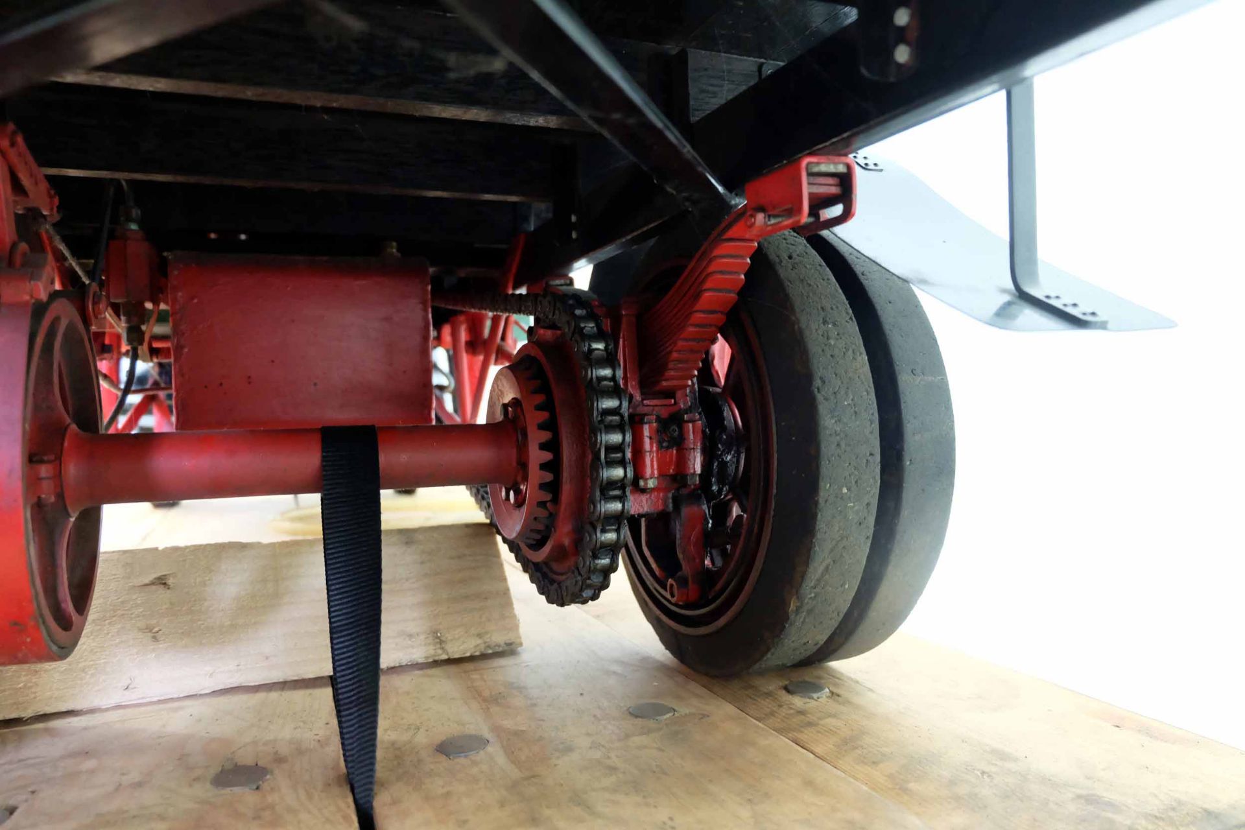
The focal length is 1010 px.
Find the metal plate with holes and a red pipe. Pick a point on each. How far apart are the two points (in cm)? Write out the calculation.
Metal plate with holes: at (966, 258), depth ~ 80.0 cm
Red pipe: at (270, 462), depth ~ 79.9 cm
Offset in the image plane ~ 57.2 cm
Depth offset = 80.0 - 79.9 = 0.1 cm
Straight-line distance = sqrt(offset in the image plane**2 + depth offset**2) = sqrt(57.2**2 + 0.1**2) = 57.2 cm
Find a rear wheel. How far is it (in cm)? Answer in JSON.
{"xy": [809, 465], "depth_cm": 78.8}
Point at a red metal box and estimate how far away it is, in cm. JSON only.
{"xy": [300, 341], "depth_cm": 107.0}
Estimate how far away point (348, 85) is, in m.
0.794
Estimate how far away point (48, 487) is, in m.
0.725
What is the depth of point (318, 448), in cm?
81.0
